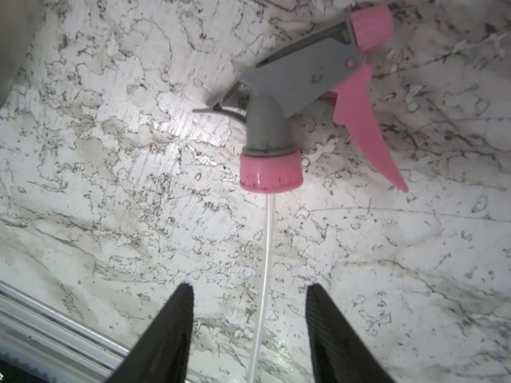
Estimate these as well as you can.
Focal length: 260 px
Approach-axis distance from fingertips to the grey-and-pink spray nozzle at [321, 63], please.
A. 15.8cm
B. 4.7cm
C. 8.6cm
B. 4.7cm
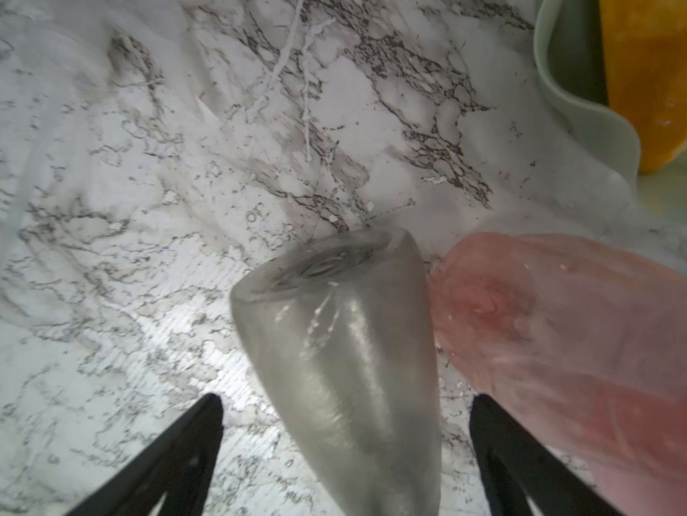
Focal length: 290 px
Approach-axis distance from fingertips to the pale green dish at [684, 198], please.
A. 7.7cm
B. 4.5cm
A. 7.7cm
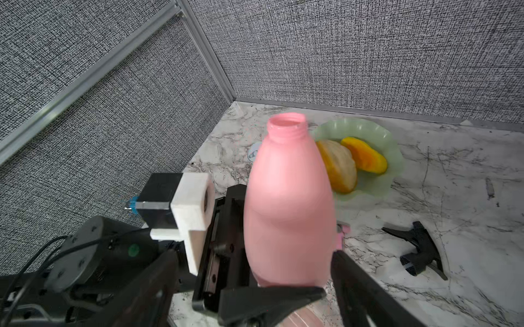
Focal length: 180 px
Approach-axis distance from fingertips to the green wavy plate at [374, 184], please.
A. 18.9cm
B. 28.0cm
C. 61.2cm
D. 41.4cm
B. 28.0cm
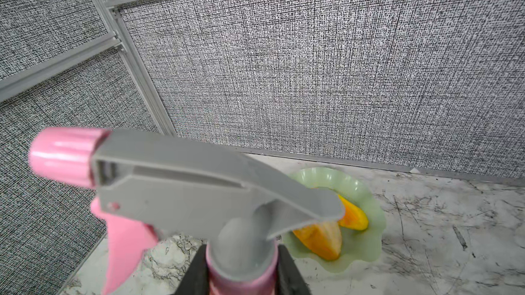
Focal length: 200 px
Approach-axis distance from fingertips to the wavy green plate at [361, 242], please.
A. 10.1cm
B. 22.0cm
B. 22.0cm
